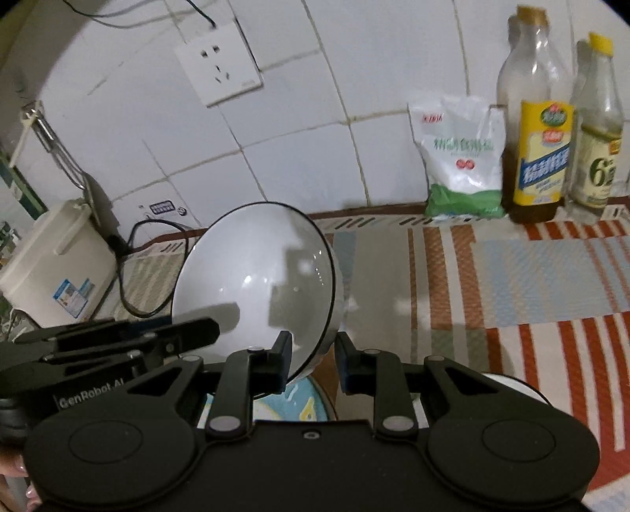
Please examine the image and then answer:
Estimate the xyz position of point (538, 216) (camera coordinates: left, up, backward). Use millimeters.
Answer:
(-284, 72, -280)

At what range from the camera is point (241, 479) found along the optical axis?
0.139 feet

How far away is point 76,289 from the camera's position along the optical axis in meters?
0.426

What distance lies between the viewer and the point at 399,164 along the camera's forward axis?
0.350m

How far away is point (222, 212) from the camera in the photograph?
477mm

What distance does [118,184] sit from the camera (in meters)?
0.455

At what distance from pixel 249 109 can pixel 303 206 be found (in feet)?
0.559

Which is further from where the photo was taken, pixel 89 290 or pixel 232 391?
pixel 89 290

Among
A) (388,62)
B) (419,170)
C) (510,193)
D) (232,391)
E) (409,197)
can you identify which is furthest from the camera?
(409,197)

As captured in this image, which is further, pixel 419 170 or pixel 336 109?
pixel 419 170

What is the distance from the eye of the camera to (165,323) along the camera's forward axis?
0.183 m

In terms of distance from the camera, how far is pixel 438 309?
27.2cm

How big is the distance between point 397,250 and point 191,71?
341mm

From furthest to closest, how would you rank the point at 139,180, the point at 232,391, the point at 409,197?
the point at 139,180, the point at 409,197, the point at 232,391

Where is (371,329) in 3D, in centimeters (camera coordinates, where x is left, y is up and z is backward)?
(-6.0, -5.6, -28.4)

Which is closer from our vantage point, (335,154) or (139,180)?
(335,154)

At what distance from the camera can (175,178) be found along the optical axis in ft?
1.411

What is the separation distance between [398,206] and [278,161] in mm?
178

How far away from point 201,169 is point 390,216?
29.1 centimetres

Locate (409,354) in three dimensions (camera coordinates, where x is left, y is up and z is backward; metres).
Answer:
(-0.090, -0.075, -0.252)

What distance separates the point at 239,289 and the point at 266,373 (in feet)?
0.362

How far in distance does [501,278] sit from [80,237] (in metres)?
0.681

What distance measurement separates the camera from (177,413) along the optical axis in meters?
0.061
